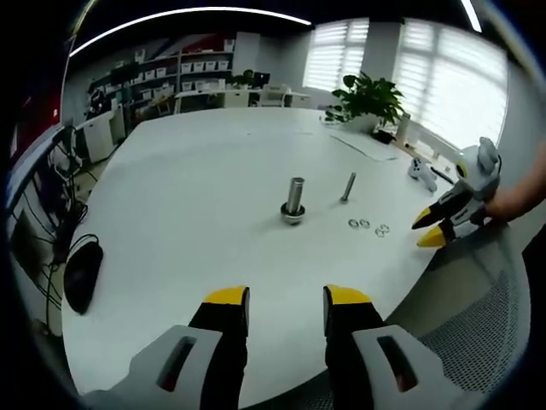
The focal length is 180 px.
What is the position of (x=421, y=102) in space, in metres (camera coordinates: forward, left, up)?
(1.541, -1.836, 1.393)

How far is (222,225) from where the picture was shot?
9.68 inches

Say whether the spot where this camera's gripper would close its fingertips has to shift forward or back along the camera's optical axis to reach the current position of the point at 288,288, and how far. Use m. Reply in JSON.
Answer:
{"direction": "forward", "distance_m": 0.064}

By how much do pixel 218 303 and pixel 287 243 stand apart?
16.5 cm

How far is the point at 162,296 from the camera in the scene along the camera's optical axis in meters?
0.149

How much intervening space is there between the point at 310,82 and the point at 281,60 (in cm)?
157.0

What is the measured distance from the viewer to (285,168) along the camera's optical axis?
40.0 cm

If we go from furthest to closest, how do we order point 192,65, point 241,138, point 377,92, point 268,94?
point 192,65, point 268,94, point 377,92, point 241,138

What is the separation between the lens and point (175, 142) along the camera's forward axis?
1.524 feet

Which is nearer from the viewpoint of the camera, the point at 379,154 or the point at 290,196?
the point at 290,196

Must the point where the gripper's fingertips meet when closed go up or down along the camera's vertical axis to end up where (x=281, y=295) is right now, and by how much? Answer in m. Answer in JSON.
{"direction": "down", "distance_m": 0.045}

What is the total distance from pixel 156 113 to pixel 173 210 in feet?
13.733

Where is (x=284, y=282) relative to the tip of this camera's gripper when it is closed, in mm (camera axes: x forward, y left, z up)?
(70, -4, -34)

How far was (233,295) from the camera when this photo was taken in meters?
0.087

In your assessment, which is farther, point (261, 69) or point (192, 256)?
point (261, 69)

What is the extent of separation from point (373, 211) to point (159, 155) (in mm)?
532

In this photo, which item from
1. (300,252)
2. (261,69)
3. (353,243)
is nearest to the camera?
(300,252)

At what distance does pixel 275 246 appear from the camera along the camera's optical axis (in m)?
0.232

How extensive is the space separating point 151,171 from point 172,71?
486.1 centimetres

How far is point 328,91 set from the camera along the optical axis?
3.041 m

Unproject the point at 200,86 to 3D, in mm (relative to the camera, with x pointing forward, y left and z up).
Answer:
(3419, 2044, 3007)

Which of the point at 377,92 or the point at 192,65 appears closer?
the point at 377,92

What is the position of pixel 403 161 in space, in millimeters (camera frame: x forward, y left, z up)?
(645, -530, 204)

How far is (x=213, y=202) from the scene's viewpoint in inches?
11.08

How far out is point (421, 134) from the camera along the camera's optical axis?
5.005 ft

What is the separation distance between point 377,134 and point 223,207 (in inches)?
35.71

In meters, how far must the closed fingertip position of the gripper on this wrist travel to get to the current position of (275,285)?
0.074
